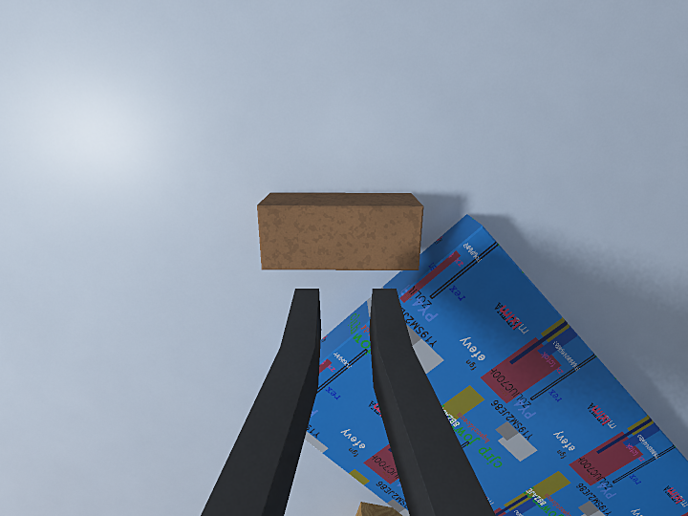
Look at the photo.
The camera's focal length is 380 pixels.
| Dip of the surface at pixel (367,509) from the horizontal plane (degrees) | 90° |
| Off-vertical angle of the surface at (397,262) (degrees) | 90° |
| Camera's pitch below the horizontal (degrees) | 70° |
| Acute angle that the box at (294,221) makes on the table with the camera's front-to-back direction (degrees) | 89° |
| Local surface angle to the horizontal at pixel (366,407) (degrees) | 0° |
